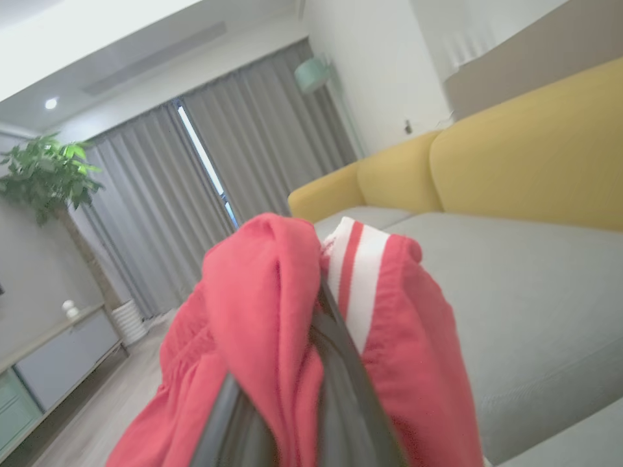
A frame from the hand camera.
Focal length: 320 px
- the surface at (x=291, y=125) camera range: 11.3 ft
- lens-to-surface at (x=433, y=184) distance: 5.1 ft
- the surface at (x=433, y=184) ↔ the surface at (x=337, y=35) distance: 5.8 ft
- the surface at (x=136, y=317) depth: 9.1 ft
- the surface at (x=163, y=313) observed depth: 11.3 ft
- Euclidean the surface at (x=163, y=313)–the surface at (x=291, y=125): 8.3 ft
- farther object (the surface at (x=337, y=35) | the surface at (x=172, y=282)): the surface at (x=172, y=282)
